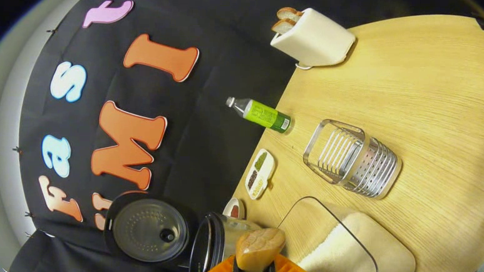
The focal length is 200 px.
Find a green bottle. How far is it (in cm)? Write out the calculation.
Pixel: (259, 113)
Edge pixels: (226, 100), (290, 126)
Size in pixels = sqrt((290 - 226)^2 + (126 - 100)^2) = 69 px
True size: about 20.1 cm
Distance = focal length * true size / size in pixels = 200 * 20.1 / 69 = 58.3 cm
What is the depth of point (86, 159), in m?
0.70
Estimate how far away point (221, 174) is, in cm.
87.2
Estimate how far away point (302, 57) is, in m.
0.48
